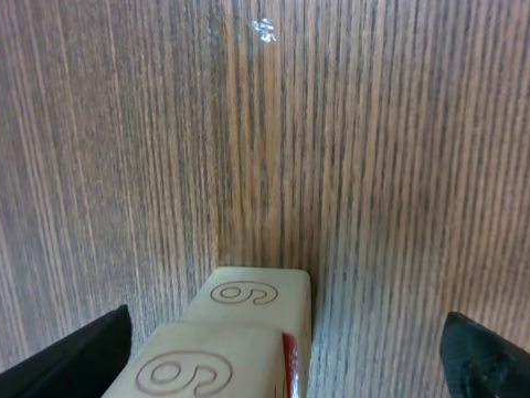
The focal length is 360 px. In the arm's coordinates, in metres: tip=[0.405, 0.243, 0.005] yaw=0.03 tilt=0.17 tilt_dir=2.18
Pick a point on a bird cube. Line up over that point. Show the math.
Bird cube: at (248, 296)
Spot straight below the gripper: (285, 329)
Error right in the image ≈ -0.009 m
Error up in the image ≈ 0.010 m
Image right, in the arm's axes = (cos(yaw), sin(yaw)) = (cos(0.03), sin(0.03)) = (1.000, 0.030)
Image up, in the arm's axes = (-sin(yaw), cos(yaw)) = (-0.030, 1.000)
Move = error right * image right + error up * image up = -0.009 * (1.000, 0.030) + 0.010 * (-0.030, 1.000) = (-0.009, 0.010) m
Goal = tip + move = (0.405, 0.243) + (-0.009, 0.010) = (0.396, 0.253) m
Distance to move = sqrt((-0.009)^2 + 0.010^2) = 0.013 m
Lined up to begin with (within 0.02 m)? 0.013 < 0.02, so yes
